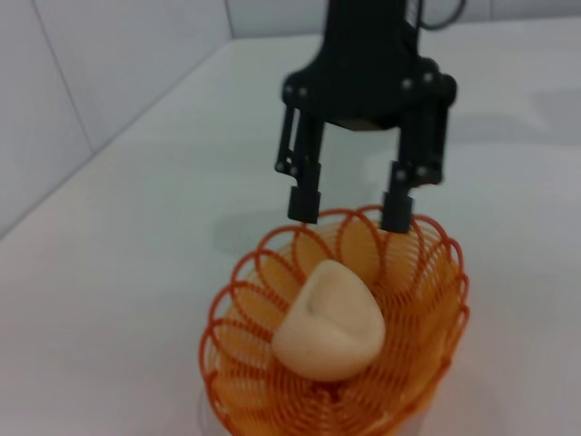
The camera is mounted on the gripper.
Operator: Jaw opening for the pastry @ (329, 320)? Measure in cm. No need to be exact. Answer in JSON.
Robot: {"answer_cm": 5}
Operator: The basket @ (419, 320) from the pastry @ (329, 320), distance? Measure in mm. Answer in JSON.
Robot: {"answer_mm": 68}
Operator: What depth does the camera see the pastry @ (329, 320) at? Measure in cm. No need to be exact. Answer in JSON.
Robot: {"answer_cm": 28}
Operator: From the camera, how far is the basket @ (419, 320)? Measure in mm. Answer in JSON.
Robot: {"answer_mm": 317}
